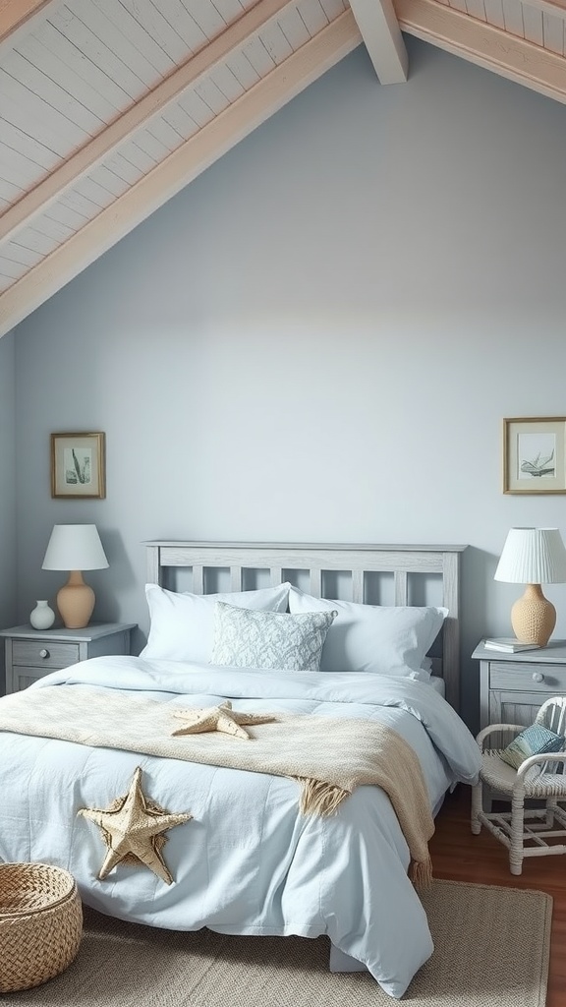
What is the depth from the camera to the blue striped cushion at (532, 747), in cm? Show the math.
Opposite edges: (502, 750), (562, 750)
Actual size parallel to the image plane ≈ 21.6 cm
Size in pixels = 562 - 502 = 60 px
Focal length ≈ 960 px
Distance from the camera = focal length · actual size / size in pixels = 960 · 21.6 / 60 = 345.6 cm
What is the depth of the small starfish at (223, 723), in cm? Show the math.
Opposite edges: (174, 717), (275, 721)
Actual size parallel to the image plane ≈ 32.6 cm
Size in pixels = √((275 - 174)² + (721 - 717)²) = 101 px
Distance from the camera = focal length · actual size / size in pixels = 960 · 32.6 / 101 = 309.9 cm
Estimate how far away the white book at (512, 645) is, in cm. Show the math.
Opposite edges: (483, 643), (540, 647)
Actual size parallel to the image plane ≈ 23.2 cm
Size in pixels = √((540 - 483)² + (647 - 643)²) = 57 px
Distance from the camera = focal length · actual size / size in pixels = 960 · 23.2 / 57 = 390.7 cm
